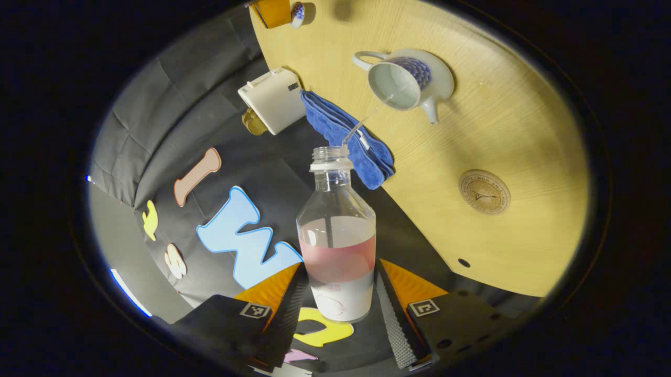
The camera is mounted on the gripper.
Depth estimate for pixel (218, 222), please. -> 0.449 m
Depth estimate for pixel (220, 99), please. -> 0.492 m
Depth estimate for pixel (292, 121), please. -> 0.495 m
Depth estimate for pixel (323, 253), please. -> 0.098 m
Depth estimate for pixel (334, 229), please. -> 0.097 m
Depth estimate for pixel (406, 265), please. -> 0.466 m
